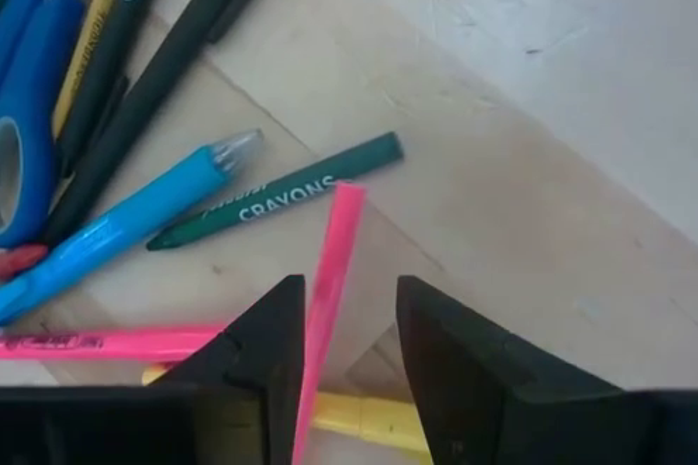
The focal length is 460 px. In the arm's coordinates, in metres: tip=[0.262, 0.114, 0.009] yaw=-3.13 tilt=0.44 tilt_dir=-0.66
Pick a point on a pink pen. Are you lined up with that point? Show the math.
Pink pen: pixel (332, 268)
Where the gripper would land: (372, 273)
Offset right in the picture ≈ -0.009 m
Offset up in the picture ≈ 0.002 m
Picture right, in the arm's axes = (cos(yaw), sin(yaw)) = (cos(-3.13), sin(-3.13)) = (-1.000, -0.012)
Picture up, in the arm's axes = (-sin(yaw), cos(yaw)) = (0.012, -1.000)
Move = offset right × picture right + offset up × picture up = -0.009 × (-1.000, -0.012) + 0.002 × (0.012, -1.000) = (0.009, -0.002) m
Target = tip + move = (0.262, 0.114) + (0.009, -0.002) = (0.271, 0.112) m
Length of the move = √(0.009² + (-0.002)²) = 0.009 m
Lined up (within 0.02 m)? 0.009 < 0.02, so yes
